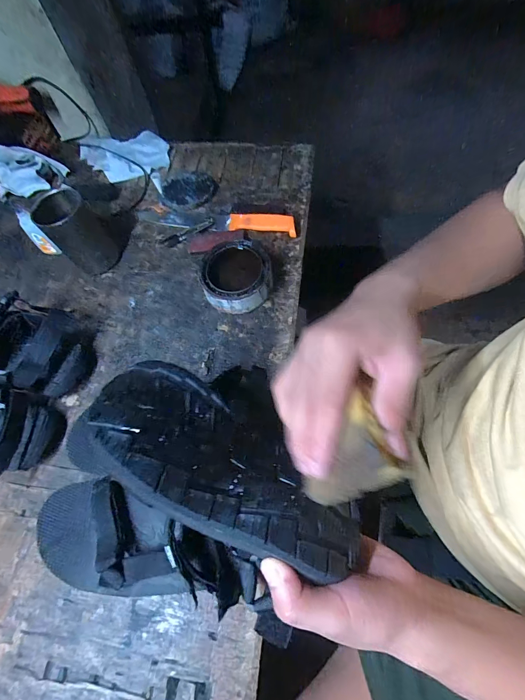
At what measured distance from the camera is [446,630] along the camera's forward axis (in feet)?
0.763

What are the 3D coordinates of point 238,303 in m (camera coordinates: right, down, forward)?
(-0.035, -0.066, 0.469)

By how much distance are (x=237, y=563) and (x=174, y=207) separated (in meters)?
0.531

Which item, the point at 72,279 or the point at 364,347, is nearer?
the point at 364,347

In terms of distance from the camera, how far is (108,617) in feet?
1.176

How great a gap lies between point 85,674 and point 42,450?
246mm

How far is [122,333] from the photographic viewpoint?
0.497m

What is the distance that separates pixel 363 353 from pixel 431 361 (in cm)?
27.8

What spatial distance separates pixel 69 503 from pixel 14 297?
11.16 inches

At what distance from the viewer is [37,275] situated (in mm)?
545

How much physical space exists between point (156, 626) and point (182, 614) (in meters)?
0.030

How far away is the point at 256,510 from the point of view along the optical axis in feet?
0.790

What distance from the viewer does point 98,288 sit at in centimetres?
52.8

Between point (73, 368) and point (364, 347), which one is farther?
point (73, 368)

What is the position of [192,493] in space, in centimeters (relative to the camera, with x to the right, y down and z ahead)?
(-5.1, 10.5, 24.2)

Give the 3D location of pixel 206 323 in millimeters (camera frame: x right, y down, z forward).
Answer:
(-84, -40, 492)

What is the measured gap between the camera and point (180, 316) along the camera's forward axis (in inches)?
19.71

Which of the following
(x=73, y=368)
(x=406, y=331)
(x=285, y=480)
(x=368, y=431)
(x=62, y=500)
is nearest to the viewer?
(x=368, y=431)

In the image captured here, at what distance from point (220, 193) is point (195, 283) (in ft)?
0.592

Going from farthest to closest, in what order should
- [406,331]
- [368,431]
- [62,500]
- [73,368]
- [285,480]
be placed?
1. [73,368]
2. [62,500]
3. [285,480]
4. [406,331]
5. [368,431]

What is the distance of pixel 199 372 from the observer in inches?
18.22

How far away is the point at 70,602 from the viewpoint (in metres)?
0.367
